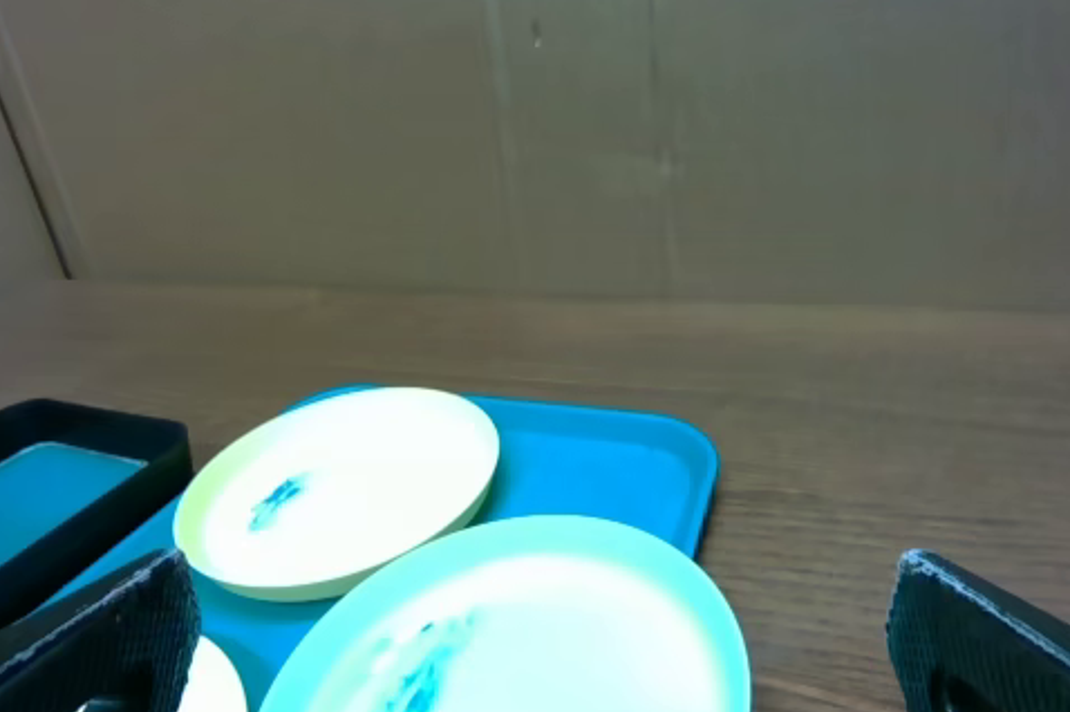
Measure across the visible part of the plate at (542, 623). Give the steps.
True span ~ 17.4 cm
Edges: (321, 621), (735, 621)
Span in pixels = 735 - 321 = 414 px
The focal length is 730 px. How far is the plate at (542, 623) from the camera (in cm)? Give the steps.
Distance from the camera = focal length * true span / span in pixels = 730 * 17.4 / 414 = 30.7 cm
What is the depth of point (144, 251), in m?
0.894
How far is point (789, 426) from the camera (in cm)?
44.1
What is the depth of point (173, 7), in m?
0.725
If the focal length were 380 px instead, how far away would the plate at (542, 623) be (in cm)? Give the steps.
Distance from the camera = focal length * true span / span in pixels = 380 * 17.4 / 414 = 16.0 cm
